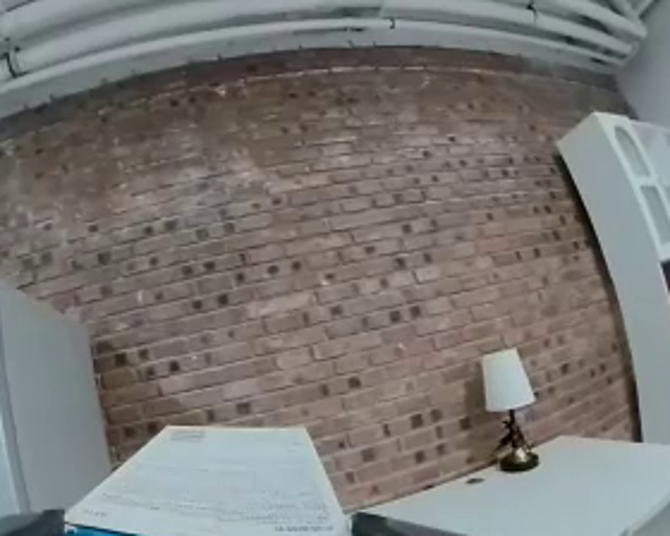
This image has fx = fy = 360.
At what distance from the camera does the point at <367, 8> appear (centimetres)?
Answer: 150.5 centimetres.
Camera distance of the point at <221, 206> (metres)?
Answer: 1.221 metres.
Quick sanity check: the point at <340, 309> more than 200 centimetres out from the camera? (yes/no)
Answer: No.
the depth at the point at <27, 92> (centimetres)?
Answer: 108.9 centimetres.
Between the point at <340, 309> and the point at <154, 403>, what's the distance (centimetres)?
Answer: 68.2 centimetres.
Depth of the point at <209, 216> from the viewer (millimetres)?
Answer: 1196 millimetres.
